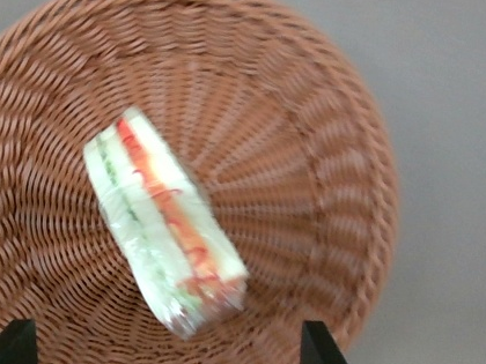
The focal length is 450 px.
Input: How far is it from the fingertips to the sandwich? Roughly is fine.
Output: 7 cm.
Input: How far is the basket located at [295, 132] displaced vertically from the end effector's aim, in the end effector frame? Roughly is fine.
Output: Up 6 cm.
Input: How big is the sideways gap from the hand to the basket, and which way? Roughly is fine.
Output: Right 8 cm.
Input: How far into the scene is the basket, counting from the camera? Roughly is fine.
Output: 32 cm.
